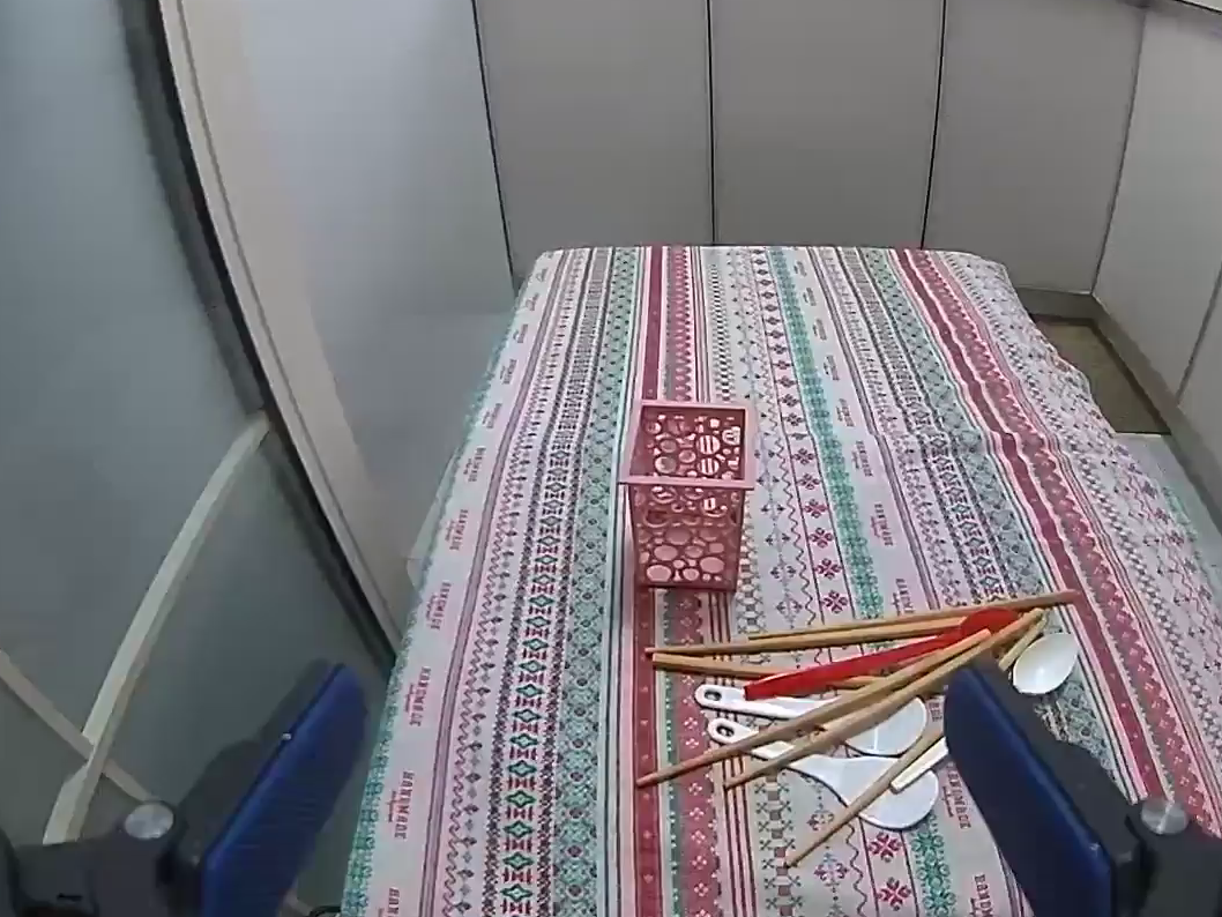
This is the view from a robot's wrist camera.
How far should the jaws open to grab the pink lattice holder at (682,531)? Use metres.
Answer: approx. 0.062 metres
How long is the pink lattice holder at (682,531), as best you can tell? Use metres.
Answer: approx. 0.109 metres
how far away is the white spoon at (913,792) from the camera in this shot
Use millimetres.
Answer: approx. 324 millimetres
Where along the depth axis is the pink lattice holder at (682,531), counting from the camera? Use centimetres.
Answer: approx. 39.9 centimetres
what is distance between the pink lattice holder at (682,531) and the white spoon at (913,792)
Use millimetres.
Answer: approx. 192 millimetres
